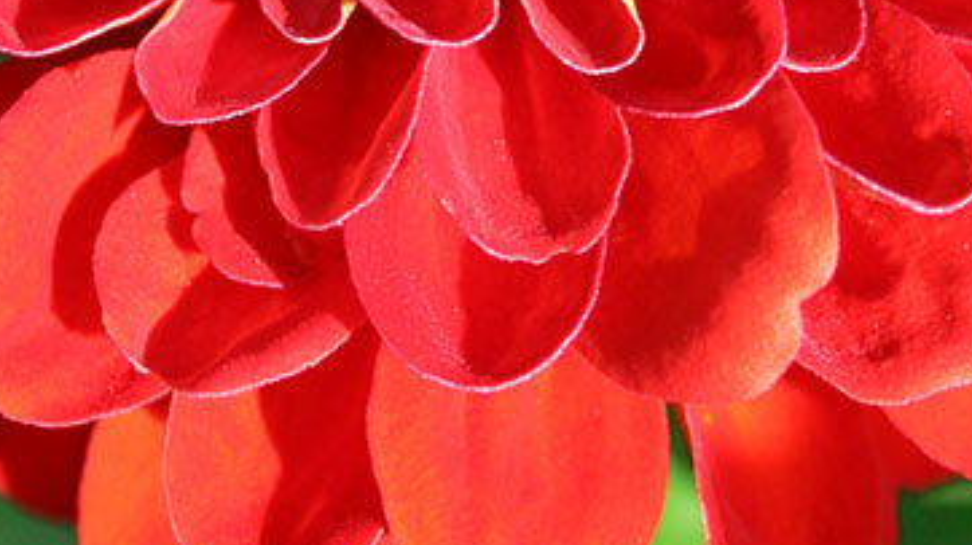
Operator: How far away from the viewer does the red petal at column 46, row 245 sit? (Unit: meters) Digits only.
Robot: 0.195
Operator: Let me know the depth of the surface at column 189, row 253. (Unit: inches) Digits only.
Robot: 7.7
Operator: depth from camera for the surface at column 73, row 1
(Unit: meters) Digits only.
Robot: 0.196
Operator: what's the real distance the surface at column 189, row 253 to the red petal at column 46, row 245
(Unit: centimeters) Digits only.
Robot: 0.8
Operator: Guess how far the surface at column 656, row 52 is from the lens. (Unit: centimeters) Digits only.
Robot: 19.5
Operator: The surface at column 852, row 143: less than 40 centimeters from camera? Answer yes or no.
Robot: yes
